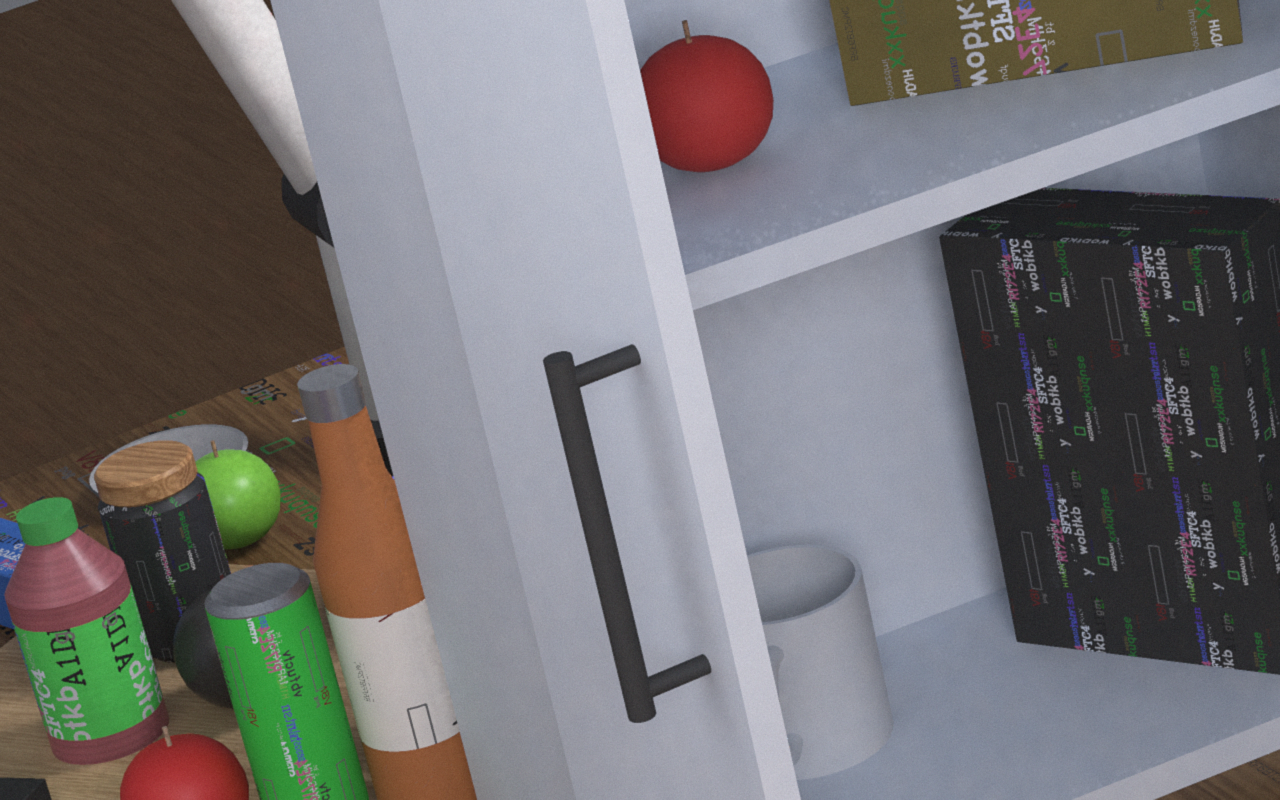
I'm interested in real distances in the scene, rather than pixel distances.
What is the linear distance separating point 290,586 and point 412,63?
432mm

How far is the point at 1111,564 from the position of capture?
190.0 cm

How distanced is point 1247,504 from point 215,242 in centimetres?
371.2

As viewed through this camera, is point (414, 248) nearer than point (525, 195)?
No

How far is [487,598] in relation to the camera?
1.77 metres

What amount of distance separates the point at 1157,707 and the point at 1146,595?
0.06 meters

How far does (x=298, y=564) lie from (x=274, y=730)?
0.34 m

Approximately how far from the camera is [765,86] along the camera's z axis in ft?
5.71

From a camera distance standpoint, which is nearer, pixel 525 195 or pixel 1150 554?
pixel 525 195

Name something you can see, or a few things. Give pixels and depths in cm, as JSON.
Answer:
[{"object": "mug", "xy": [822, 656], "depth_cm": 185.3}]

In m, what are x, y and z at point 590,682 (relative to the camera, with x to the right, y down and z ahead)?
(-0.021, 0.117, 1.628)

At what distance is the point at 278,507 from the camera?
2.29m

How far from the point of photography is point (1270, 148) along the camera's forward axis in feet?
6.24

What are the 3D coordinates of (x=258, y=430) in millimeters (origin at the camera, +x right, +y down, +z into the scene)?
(-240, 19, 2458)

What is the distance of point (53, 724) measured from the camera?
2.08 m

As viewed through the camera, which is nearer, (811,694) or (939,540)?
(811,694)

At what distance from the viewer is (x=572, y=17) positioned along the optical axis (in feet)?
4.50

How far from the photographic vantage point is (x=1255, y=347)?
181.3cm
